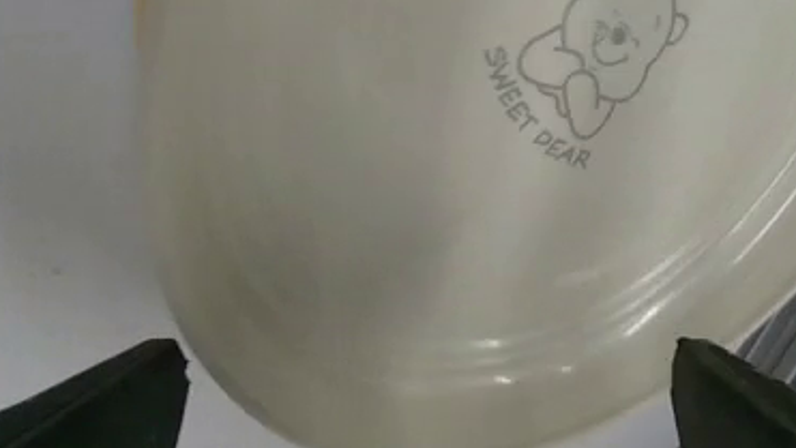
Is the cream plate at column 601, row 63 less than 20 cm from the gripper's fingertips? yep
